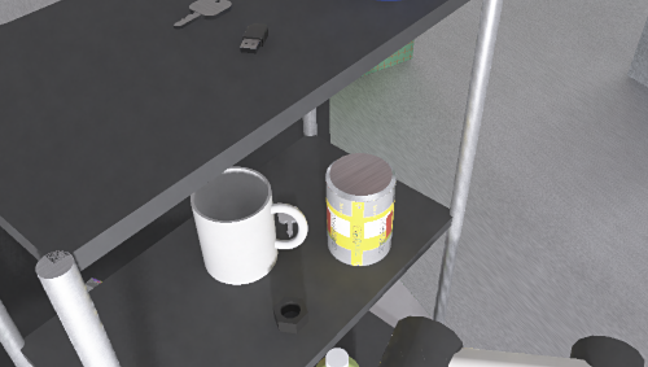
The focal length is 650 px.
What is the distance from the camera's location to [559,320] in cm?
196.3

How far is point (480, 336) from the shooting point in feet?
6.337

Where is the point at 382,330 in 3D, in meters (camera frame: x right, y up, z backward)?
(0.095, -0.233, -1.044)

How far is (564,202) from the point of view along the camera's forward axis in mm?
2321

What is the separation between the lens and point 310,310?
694 mm

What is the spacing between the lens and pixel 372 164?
69.5 cm

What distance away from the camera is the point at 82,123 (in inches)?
16.59

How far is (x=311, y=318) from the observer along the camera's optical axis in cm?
68.7

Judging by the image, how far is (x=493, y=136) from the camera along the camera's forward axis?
2.595 m

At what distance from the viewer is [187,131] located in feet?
1.357
